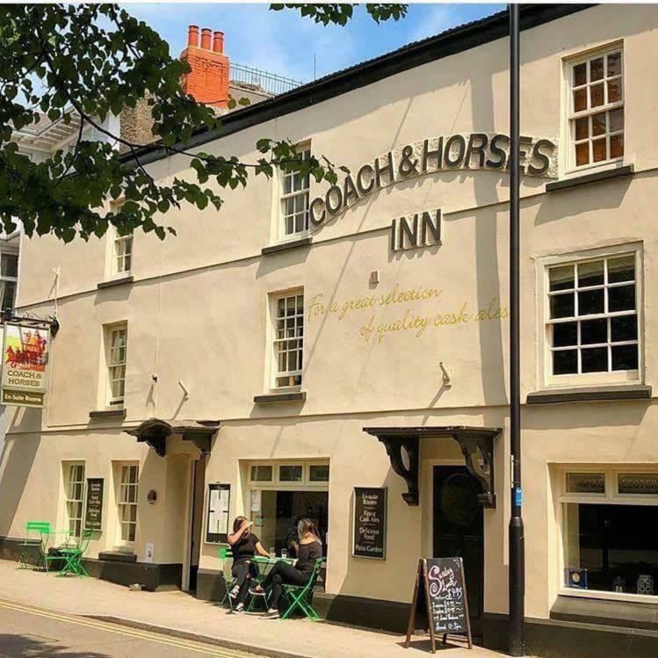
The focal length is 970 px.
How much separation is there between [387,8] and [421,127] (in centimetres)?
550

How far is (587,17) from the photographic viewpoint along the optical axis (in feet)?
43.3

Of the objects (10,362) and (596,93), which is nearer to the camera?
(596,93)

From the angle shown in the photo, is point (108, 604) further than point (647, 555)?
Yes

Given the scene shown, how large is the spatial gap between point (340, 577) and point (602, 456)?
483 centimetres

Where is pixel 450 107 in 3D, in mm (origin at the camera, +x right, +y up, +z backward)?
(1831, 3343, -14641)

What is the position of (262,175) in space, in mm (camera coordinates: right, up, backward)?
(-1221, 2812, -17734)

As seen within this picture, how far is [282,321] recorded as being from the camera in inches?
675

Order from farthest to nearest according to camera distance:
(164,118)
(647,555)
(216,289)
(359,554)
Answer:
(216,289) → (359,554) → (647,555) → (164,118)

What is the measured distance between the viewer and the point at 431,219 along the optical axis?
14.6 m

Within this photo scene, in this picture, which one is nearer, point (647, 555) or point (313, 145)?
point (647, 555)

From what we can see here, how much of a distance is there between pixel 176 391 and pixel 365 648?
25.1 feet

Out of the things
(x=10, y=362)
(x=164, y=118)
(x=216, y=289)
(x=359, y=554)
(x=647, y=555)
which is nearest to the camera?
(x=164, y=118)

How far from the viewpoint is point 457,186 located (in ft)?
47.1

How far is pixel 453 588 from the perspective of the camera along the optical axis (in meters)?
12.8

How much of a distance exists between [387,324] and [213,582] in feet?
18.9

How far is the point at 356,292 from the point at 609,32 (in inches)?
214

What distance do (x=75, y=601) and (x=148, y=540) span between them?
2.62 metres

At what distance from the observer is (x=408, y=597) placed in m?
14.0

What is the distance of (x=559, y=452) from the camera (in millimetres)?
12633

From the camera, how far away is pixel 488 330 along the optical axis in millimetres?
13656

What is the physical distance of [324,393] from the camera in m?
15.8

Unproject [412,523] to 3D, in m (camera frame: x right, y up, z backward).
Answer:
(1.22, -2.83, -14.13)
